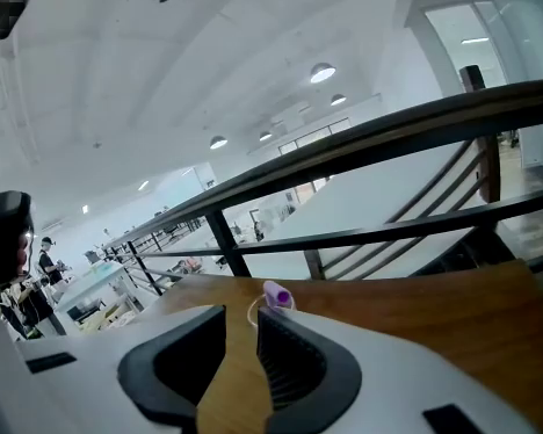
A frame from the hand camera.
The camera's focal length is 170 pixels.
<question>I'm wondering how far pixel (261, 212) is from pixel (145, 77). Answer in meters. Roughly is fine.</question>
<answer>Approx. 6.8 metres</answer>
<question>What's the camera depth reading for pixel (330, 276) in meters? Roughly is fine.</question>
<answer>Approx. 2.4 metres</answer>
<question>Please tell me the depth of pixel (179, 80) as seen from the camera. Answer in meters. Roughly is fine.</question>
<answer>Approx. 2.9 metres</answer>
